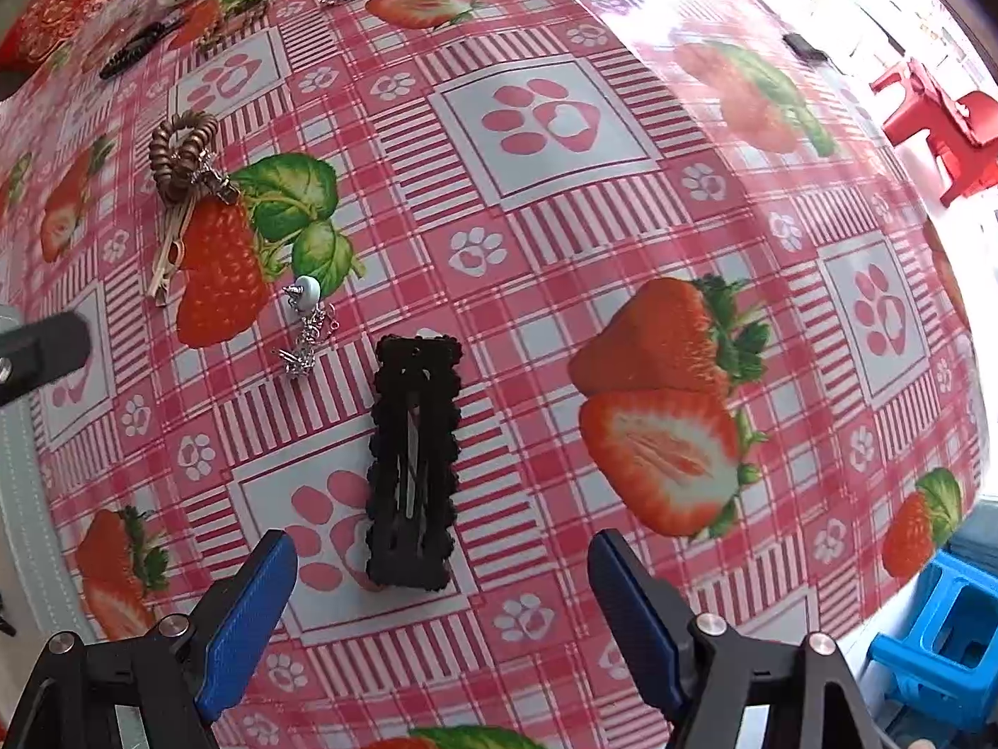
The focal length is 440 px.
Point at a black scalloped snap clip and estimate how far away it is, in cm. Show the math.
Pixel: (415, 447)
Endpoints: (406, 586), (419, 337)
Apparent size = √((419 − 406)² + (586 − 337)²) = 249 px
Physical size ≈ 7.8 cm
Depth = focal length × physical size / apparent size = 440 × 7.8 / 249 = 13.8 cm
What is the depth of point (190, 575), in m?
0.152
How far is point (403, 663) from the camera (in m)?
0.139
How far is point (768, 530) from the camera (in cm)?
12.1
